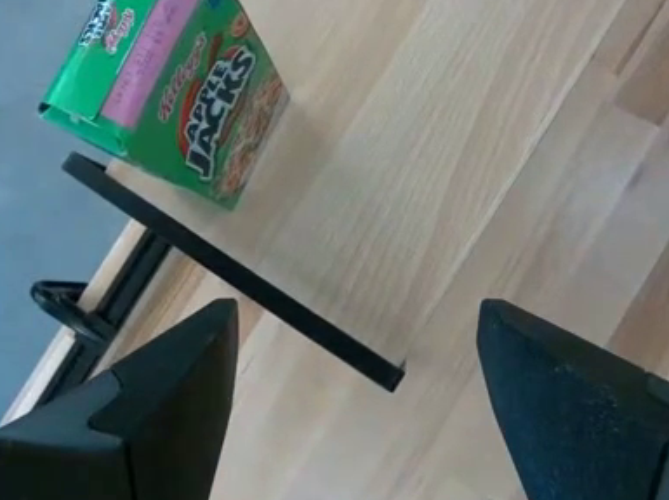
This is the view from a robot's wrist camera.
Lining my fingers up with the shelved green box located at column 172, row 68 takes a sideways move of 61 millimetres to the left.
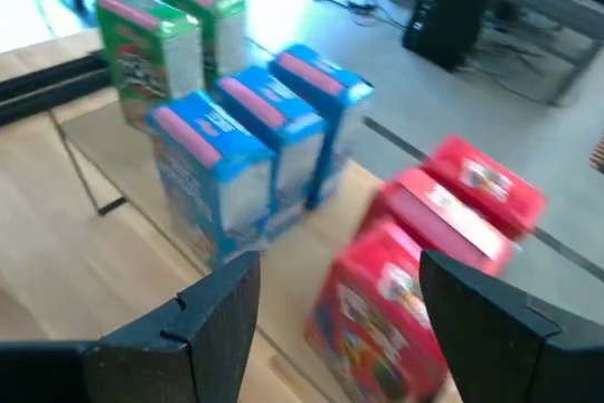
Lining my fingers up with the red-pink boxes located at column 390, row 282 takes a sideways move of 26 millimetres to the right.
